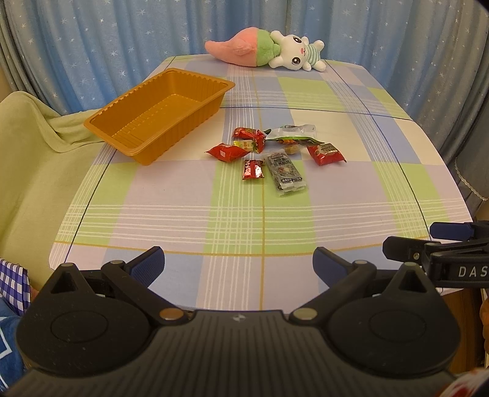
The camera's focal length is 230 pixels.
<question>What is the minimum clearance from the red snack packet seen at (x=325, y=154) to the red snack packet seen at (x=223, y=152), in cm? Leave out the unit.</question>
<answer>10.7</answer>
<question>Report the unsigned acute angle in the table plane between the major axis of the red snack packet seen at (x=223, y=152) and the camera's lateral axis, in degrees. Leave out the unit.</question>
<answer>11</answer>
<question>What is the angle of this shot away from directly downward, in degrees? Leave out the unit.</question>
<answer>36</answer>
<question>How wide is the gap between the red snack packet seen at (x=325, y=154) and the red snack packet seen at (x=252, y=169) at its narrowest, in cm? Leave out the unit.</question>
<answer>8.8</answer>
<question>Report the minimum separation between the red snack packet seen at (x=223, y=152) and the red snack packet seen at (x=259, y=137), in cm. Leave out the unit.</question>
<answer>2.7</answer>
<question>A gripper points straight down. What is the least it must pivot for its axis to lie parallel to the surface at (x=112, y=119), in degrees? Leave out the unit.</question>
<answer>14</answer>
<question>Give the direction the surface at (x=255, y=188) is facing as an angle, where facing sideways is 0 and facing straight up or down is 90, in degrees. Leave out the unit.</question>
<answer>90</answer>
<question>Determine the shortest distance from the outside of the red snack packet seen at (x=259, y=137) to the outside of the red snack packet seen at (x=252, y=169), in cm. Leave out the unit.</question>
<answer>3.3</answer>
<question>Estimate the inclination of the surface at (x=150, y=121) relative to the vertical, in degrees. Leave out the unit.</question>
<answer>89</answer>
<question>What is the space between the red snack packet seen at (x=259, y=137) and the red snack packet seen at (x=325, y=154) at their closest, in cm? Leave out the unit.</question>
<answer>7.7</answer>
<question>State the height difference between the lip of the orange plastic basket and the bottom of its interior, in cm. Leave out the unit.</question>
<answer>6.4</answer>
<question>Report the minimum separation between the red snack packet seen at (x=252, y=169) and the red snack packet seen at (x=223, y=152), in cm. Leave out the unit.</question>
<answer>1.1</answer>
